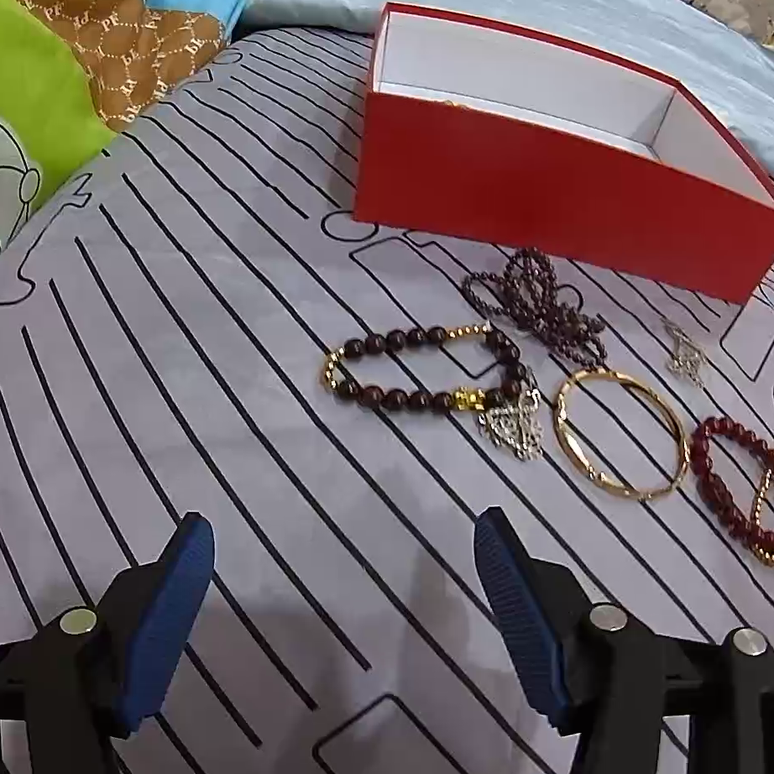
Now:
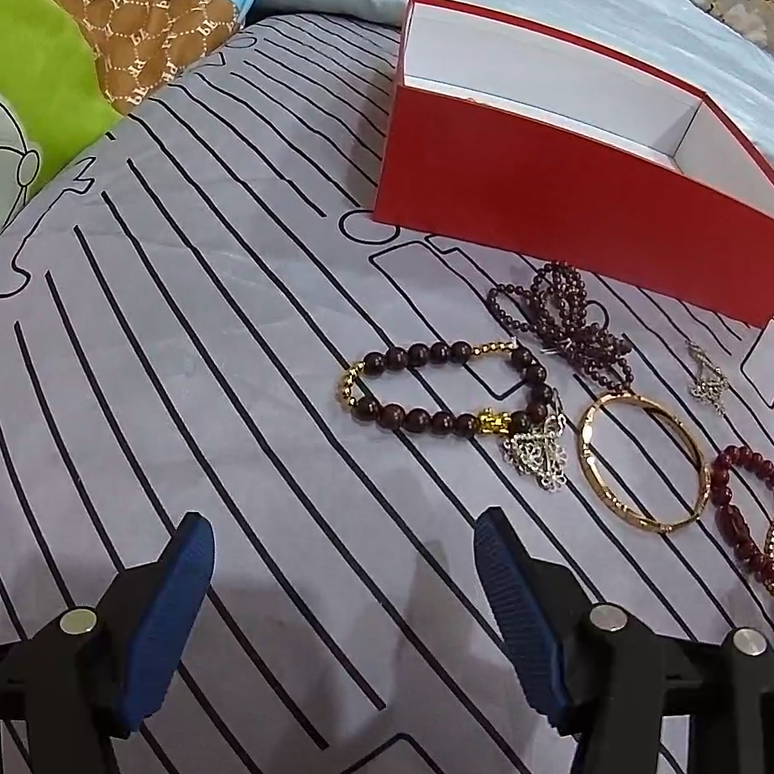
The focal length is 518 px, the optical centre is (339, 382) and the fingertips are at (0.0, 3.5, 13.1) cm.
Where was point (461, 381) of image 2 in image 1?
[437, 363]
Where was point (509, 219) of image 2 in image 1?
[485, 213]
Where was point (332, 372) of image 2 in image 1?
[316, 359]
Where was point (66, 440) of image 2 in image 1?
[74, 434]
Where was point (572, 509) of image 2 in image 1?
[549, 478]
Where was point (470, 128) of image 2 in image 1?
[445, 129]
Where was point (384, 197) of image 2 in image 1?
[362, 198]
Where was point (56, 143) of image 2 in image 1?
[55, 162]
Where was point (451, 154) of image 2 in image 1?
[422, 154]
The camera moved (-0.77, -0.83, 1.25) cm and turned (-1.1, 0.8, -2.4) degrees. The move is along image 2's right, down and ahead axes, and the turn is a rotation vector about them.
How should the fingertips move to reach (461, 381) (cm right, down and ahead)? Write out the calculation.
Match in image 1: (437, 363)
Lens distortion: small
Corrected for the turn = (437, 363) rotated by (1.1, -0.8, 2.4) degrees = (431, 357)
Disparity in x = 431 - 461 = -30 px
Pixels from centre = 431 - 339 = 92 px
Depth = (focal length * move right - pixels from centre * move ahead) / disparity = (518 * (-0.77) - 92 * 1.25) / (-30) = (-398.86 - 115) / (-30) = -513.86 / (-30) = 17.1 cm
Right of the camera = (x - centre x) * depth / focal length = (461 - 339) * 17.1 / 518 = 4.0 cm
Down from the camera = (y - centre y) * depth / focal length = (381 - 382) * 17.1 / 518 = 0.0 cm
From the fingertips = (right, down, depth) - fingertips = (4.0, 0.0, 17.1) - (0.0, 3.5, 13.1) = (4.0, -3.5, 4.0) cm
Would closing now pinch that exact spot? no
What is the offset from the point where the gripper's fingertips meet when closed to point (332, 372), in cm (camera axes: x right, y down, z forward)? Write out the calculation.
Match in image 1: (316, 359)
Lens distortion: small
Corrected for the turn = (316, 359) rotated by (1.1, -0.8, 2.4) degrees = (310, 348)
Disparity in y = 348 - 372 = -24 px
Pixels from centre = 348 - 382 = -34 px
Depth = (focal length * move down - pixels from centre * move ahead) / disparity = (518 * (-0.83) - (-34) * 1.25) / (-24) = (-429.94 - (-42.5)) / (-24) = -387.44 / (-24) = 16.1 cm
Right of the camera = (x - centre x) * depth / focal length = (332 - 339) * 16.1 / 518 = -0.2 cm
Down from the camera = (y - centre y) * depth / focal length = (372 - 382) * 16.1 / 518 = -0.3 cm
From the fingertips = (right, down, depth) - fingertips = (-0.2, -0.3, 16.1) - (0.0, 3.5, 13.1) = (-0.2, -3.8, 3.0) cm
Would closing now pinch that exact spot? no
